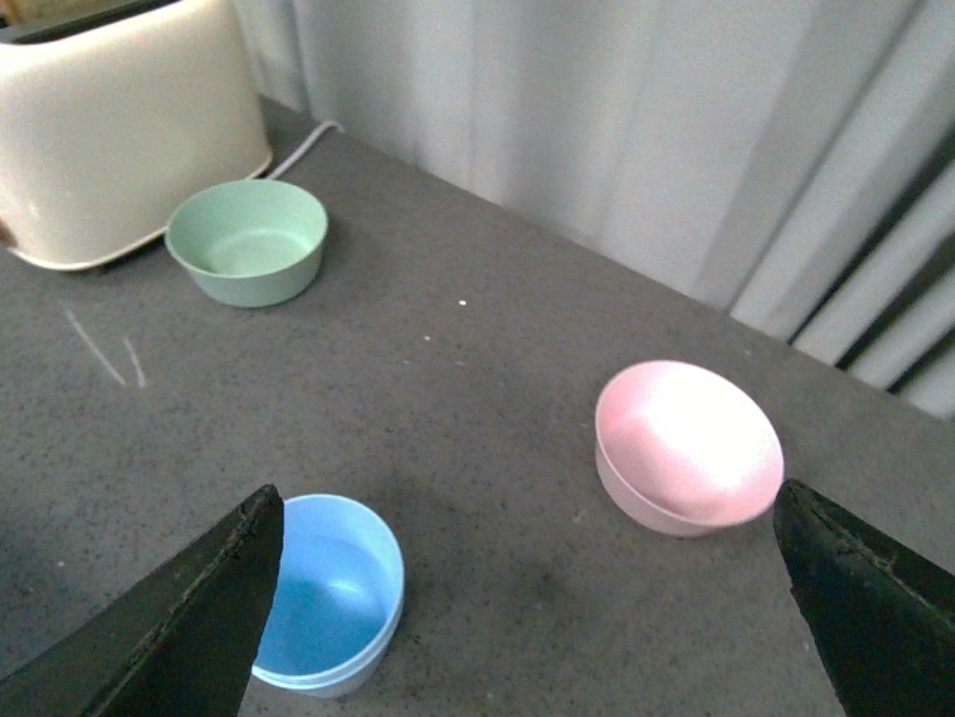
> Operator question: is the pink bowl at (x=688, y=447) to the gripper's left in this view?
no
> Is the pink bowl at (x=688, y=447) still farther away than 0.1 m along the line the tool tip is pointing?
yes
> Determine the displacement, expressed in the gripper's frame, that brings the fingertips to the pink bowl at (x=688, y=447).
right 0.139 m, down 0.188 m, forward 0.256 m
